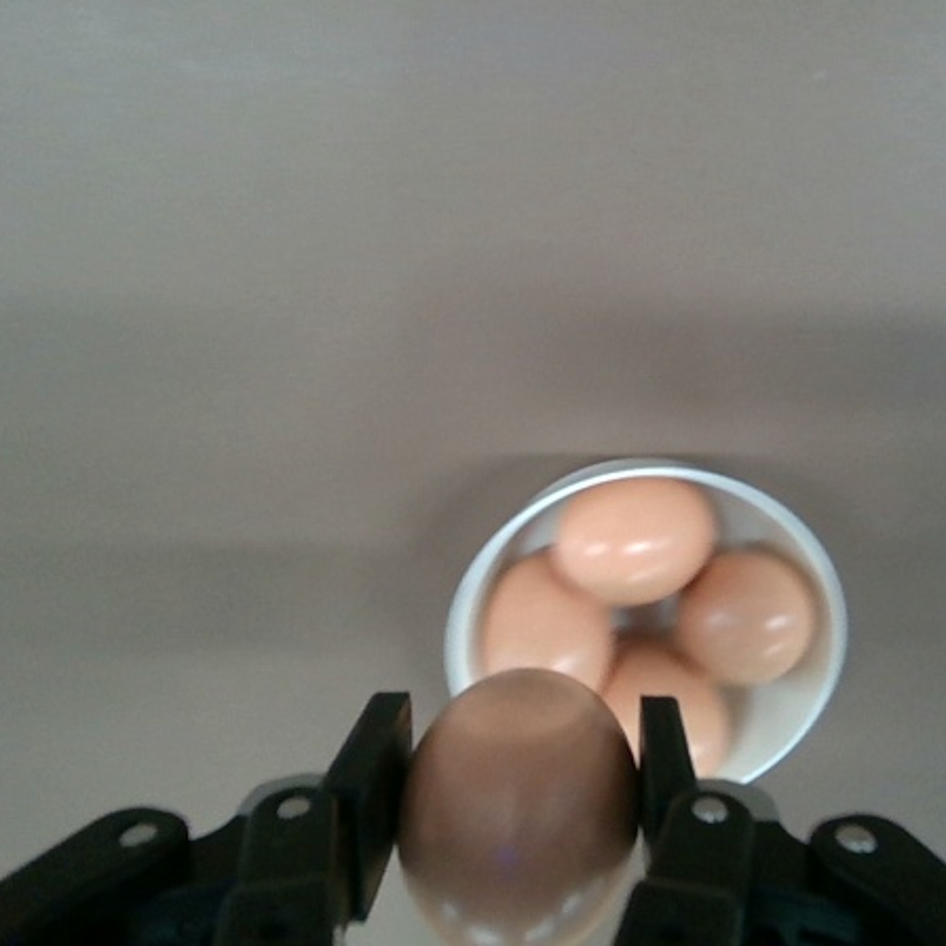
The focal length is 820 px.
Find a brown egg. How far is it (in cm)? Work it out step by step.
Position in the image: (522, 801)
Edge pixels: (404, 873), (618, 726)
Size in pixels = √((618 - 404)² + (873 - 726)²) = 260 px
True size ≈ 4.5 cm
Distance from the camera = focal length × true size / size in pixels = 820 × 4.5 / 260 = 14.2 cm
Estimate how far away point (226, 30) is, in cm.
23.4
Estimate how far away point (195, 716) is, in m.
0.303
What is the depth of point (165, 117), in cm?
24.1
